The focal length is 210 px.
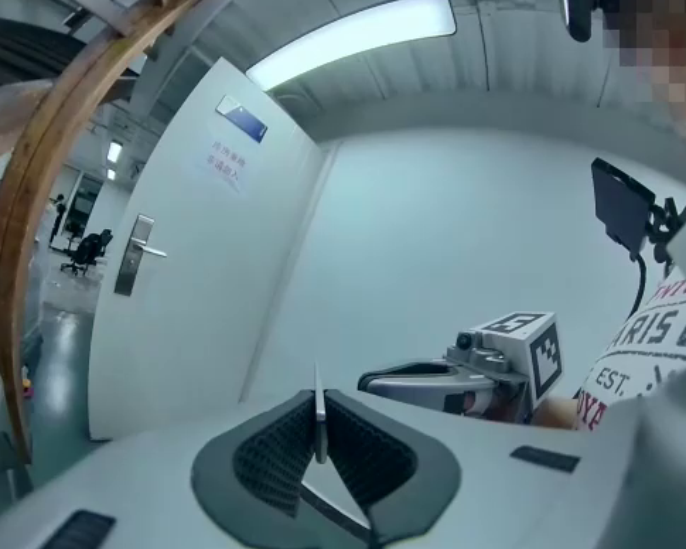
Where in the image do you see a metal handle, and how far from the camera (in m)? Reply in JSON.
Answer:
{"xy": [135, 255], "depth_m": 0.638}

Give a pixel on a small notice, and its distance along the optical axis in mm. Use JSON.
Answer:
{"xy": [228, 166], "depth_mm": 908}

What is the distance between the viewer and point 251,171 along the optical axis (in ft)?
3.33

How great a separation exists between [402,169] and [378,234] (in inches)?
15.86

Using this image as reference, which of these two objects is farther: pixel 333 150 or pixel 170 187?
pixel 333 150

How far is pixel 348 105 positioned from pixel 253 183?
1.05 metres

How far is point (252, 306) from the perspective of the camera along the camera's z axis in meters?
1.18

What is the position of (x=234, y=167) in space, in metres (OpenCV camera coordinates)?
(-0.532, -0.548, 0.934)

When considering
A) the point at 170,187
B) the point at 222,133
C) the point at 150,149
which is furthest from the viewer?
the point at 150,149

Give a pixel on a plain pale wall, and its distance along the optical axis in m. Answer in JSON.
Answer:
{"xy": [458, 252], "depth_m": 0.896}

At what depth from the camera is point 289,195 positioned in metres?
1.25

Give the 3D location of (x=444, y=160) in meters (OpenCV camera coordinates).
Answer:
(0.537, -0.593, 1.014)

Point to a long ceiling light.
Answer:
(351, 36)

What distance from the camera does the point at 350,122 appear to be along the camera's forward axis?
138.0 cm

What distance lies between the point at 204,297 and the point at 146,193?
1.822 feet

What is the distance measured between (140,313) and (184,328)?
0.748 feet

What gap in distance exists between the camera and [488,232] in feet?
2.80

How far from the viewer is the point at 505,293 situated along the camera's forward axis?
30.43 inches

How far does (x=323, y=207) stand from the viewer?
128.6 centimetres

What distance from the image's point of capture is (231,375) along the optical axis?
111.2cm

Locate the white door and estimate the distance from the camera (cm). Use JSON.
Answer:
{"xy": [197, 295], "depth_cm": 89.8}

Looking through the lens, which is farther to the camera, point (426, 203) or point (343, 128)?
point (343, 128)
